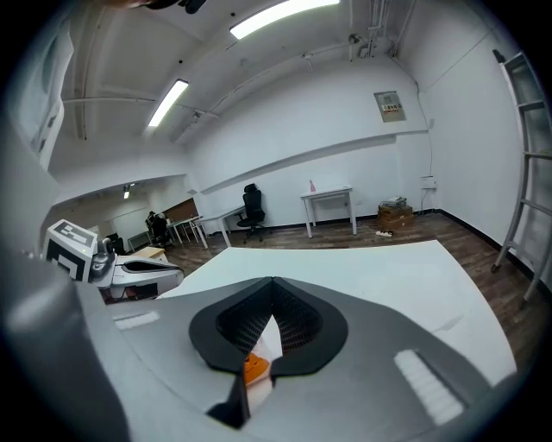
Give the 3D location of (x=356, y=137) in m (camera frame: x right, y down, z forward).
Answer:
(1.141, -1.131, 1.542)

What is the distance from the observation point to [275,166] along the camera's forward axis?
2.252m

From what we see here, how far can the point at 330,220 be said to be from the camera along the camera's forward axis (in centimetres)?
218.0

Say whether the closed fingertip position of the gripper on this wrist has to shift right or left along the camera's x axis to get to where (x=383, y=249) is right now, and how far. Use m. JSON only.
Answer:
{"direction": "right", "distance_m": 0.312}

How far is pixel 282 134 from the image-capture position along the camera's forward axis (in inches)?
76.64

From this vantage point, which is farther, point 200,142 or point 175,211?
point 175,211

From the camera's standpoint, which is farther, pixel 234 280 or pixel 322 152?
pixel 322 152

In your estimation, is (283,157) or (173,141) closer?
(283,157)

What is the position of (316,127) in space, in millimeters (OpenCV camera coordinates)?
(601, -1346, 1709)

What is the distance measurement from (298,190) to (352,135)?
1.206 m

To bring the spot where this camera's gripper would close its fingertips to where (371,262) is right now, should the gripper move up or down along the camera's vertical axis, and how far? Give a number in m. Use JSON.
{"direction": "down", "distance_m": 0.066}

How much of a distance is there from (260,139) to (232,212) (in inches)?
56.22

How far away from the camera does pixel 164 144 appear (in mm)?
2357

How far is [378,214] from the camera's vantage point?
163.5 centimetres

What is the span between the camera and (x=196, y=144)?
2745mm

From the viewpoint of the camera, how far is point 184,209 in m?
3.659

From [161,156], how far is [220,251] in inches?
105.40

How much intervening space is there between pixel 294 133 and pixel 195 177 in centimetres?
279.2

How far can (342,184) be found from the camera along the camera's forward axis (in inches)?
75.03

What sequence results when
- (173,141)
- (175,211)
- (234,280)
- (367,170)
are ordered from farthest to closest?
(175,211), (173,141), (367,170), (234,280)

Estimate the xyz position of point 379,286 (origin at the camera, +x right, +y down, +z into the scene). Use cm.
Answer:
(21.1, 14.4, 20.9)

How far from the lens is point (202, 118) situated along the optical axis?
6.895 feet

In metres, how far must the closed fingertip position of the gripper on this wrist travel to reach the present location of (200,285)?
0.416

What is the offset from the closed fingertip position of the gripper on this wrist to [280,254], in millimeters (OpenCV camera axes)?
(20, 86, 361)

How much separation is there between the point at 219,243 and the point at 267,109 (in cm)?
285.7

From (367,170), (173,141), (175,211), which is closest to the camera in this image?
(367,170)

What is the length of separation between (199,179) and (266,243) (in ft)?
8.281
